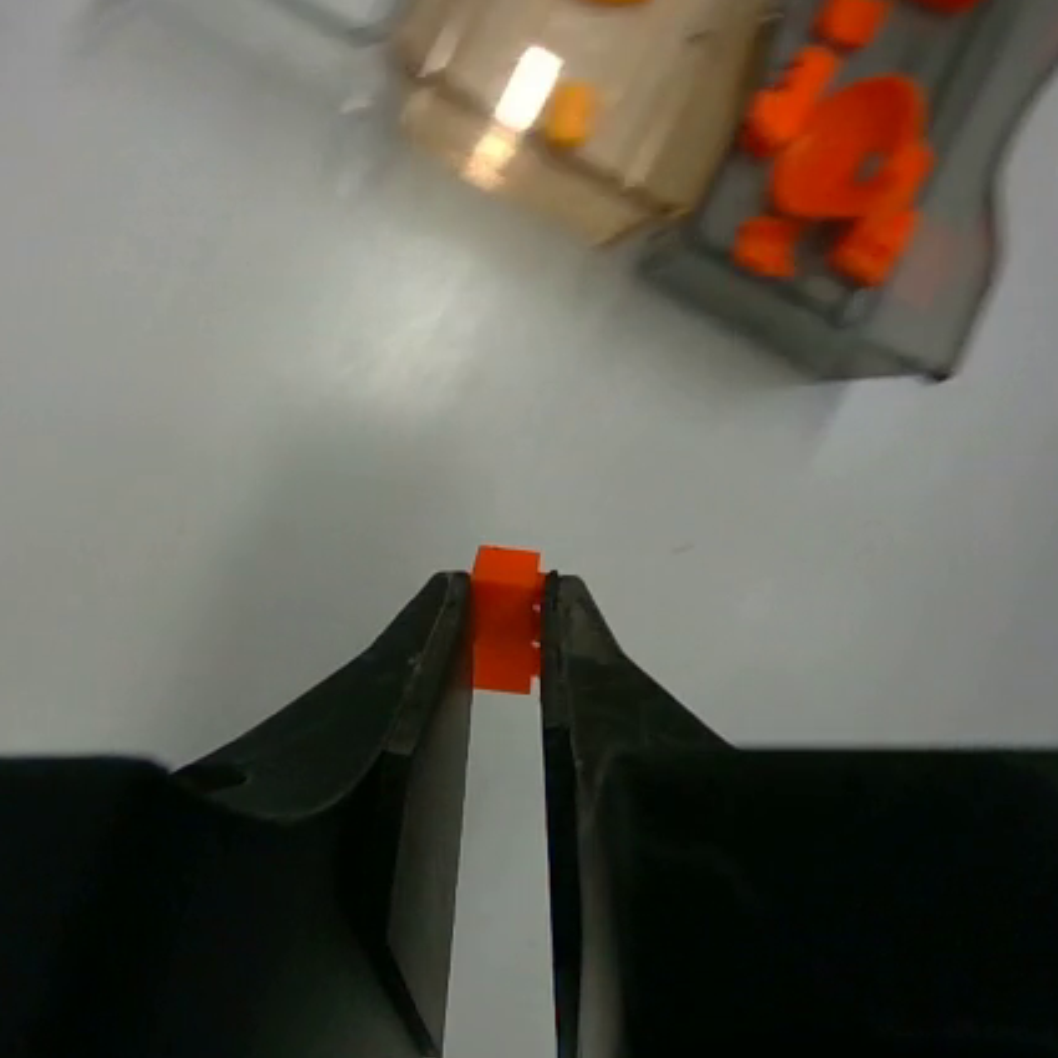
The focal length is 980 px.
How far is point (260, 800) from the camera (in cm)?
6.7
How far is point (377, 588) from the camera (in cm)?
28.5
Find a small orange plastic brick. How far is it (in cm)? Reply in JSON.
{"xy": [506, 633], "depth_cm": 14.4}
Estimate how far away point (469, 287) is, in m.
0.287
